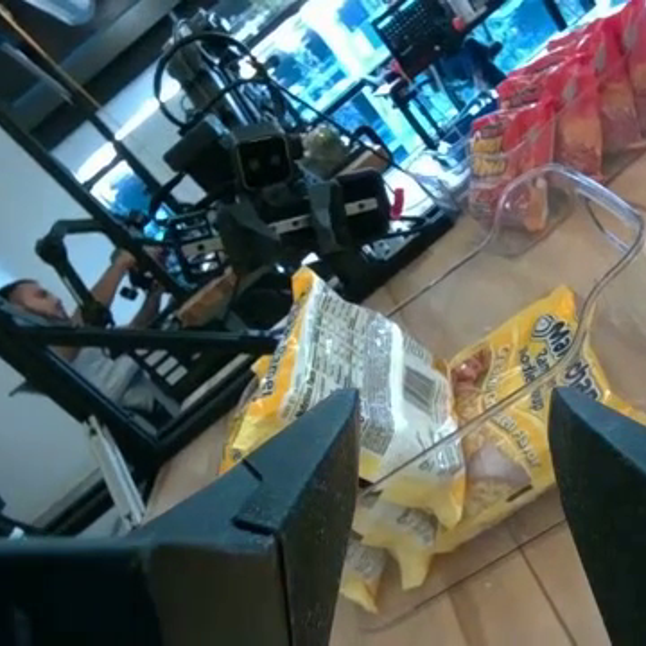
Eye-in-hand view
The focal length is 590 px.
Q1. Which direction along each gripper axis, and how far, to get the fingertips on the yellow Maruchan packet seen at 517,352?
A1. 57 mm right / 90 mm down / 239 mm forward

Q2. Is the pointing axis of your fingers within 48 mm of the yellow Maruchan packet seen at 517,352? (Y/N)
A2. N

